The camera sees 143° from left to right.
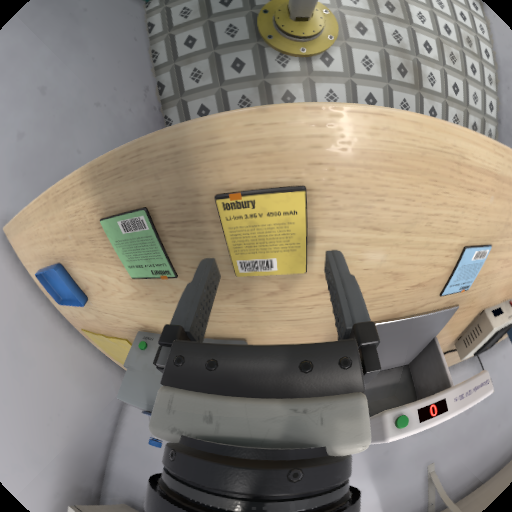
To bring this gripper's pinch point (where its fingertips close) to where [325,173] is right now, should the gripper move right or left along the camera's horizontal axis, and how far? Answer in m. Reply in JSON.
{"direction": "right", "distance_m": 0.036}

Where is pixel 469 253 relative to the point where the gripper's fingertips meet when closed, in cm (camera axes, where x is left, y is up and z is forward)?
(-22.1, 0.8, 0.6)

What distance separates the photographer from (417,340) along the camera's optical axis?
0.240m

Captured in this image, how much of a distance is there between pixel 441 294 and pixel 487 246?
3.36 inches

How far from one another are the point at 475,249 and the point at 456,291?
68 millimetres

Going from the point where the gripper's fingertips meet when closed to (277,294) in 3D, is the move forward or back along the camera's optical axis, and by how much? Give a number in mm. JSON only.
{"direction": "forward", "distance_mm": 65}

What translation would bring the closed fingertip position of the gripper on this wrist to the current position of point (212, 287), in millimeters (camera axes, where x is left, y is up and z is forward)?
(35, -14, -8)

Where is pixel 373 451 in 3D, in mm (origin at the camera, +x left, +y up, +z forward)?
(-302, -502, 292)

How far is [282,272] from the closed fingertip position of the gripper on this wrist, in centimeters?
4.4

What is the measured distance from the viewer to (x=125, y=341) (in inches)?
12.48

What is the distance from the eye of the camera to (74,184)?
0.132 metres

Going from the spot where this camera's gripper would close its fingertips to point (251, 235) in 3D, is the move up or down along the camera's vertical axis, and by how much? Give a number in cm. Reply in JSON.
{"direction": "up", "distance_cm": 2.0}

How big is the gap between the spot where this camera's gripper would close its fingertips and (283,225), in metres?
0.031

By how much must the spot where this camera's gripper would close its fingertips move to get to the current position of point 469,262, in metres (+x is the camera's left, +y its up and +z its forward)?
(-0.233, -0.002, 0.013)

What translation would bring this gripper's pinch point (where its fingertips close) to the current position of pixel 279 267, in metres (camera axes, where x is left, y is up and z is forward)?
(-0.010, -0.004, 0.038)

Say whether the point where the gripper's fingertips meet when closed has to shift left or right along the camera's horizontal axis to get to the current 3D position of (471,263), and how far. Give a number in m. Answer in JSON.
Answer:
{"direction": "right", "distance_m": 0.239}

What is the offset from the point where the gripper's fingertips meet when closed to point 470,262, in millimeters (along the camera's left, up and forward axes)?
(-235, -2, 13)

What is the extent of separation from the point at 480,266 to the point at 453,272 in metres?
0.056

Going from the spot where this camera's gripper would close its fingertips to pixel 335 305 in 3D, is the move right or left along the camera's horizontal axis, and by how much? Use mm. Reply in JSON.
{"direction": "right", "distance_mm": 31}

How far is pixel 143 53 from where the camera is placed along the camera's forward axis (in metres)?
0.523
